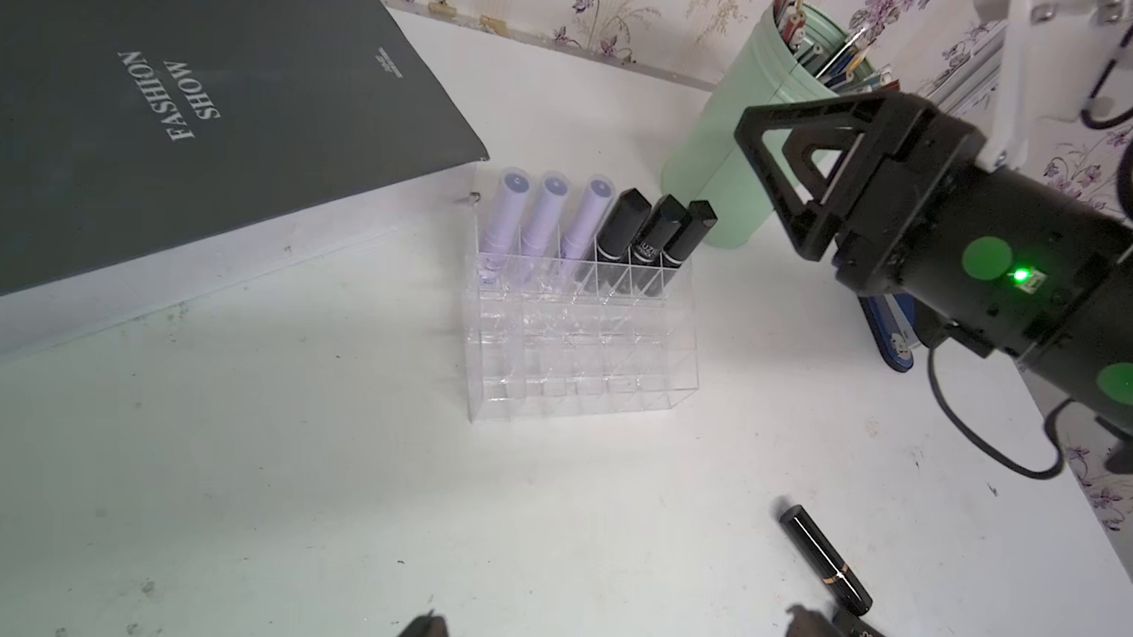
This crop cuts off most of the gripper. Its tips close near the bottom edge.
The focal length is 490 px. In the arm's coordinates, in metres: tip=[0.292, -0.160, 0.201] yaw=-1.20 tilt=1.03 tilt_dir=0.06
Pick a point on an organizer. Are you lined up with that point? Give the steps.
Organizer: pixel (584, 363)
Where the gripper would land, going straight down: (451, 634)
Offset right in the picture ≈ 0.066 m
Offset up in the picture ≈ 0.158 m
Picture right, in the arm's axes = (cos(yaw), sin(yaw)) = (cos(-1.20), sin(-1.20)) = (0.362, -0.932)
Picture up, in the arm's axes = (-sin(yaw), cos(yaw)) = (0.932, 0.362)
Move = offset right * picture right + offset up * picture up = 0.066 * (0.362, -0.932) + 0.158 * (0.932, 0.362) = (0.171, -0.004) m
New position = tip + move = (0.292, -0.160) + (0.171, -0.004) = (0.463, -0.164) m
Length of the move = sqrt(0.171^2 + (-0.004)^2) = 0.171 m
Lined up (within 0.02 m)? 0.171 >= 0.02, so no
